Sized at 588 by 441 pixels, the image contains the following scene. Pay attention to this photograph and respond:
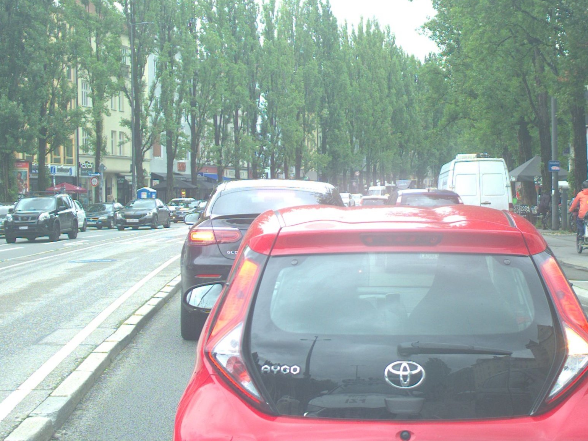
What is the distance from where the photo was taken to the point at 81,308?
15697 millimetres

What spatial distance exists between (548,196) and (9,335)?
5086 centimetres

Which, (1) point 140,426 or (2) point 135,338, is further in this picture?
(2) point 135,338

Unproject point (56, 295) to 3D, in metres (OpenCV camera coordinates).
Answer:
(-3.20, 1.00, 17.71)

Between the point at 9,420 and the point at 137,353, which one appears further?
the point at 137,353

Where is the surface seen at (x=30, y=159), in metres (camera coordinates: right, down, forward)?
(-15.71, -3.61, 78.18)

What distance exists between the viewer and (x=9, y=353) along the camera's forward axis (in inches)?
457

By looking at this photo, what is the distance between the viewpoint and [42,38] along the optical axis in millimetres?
75112

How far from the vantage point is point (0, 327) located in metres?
13.6

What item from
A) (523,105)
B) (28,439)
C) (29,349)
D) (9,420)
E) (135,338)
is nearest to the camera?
(28,439)

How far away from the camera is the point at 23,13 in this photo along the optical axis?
7649cm

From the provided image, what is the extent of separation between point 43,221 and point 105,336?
33.5m

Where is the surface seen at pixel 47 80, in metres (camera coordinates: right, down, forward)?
(-14.33, -8.08, 76.37)

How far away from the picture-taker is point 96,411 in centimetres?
911

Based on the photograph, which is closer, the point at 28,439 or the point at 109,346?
the point at 28,439

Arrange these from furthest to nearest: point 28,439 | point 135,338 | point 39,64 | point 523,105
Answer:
point 39,64 → point 523,105 → point 135,338 → point 28,439

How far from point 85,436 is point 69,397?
2.76 ft

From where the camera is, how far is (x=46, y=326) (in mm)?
13681

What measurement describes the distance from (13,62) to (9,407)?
6875 centimetres

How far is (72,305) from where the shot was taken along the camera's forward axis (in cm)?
1628

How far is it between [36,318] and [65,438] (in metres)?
6.80

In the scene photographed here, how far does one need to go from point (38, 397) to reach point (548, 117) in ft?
180

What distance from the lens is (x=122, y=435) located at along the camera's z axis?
832 centimetres
